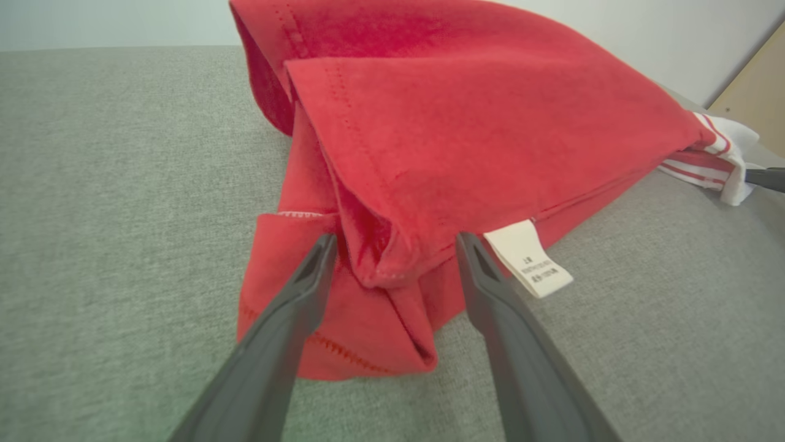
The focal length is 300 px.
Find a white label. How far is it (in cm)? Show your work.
Location: (543, 277)
Edge pixels: (505, 226), (553, 291)
Apparent size = sqrt((553 - 505)**2 + (291 - 226)**2) = 81 px
Actual size ~ 3.2 cm
Distance = focal length * actual size / apparent size = 300 * 3.2 / 81 = 11.9 cm
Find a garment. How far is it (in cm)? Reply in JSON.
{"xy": [473, 124], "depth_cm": 12.6}
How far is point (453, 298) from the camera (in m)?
0.12
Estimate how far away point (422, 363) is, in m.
0.10
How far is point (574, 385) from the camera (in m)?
0.06
